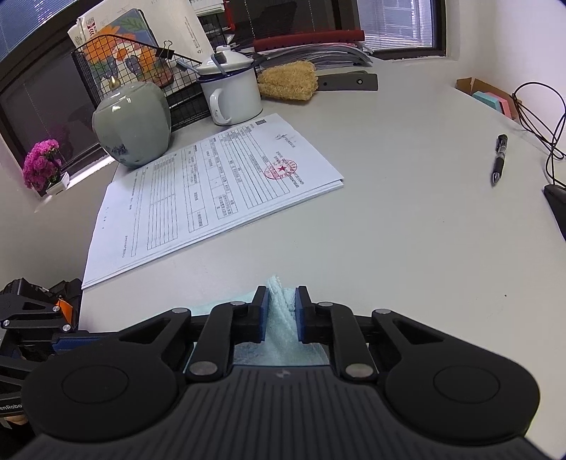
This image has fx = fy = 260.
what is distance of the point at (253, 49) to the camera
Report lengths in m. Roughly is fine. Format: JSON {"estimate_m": 0.54}
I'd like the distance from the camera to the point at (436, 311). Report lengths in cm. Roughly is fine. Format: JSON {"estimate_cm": 15}
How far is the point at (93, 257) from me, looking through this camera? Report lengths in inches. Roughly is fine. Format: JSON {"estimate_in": 10}
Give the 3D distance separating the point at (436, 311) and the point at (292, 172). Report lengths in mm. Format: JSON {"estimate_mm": 196}
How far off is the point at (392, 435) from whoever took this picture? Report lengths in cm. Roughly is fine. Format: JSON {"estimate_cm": 3}
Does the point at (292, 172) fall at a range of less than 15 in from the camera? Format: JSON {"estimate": true}
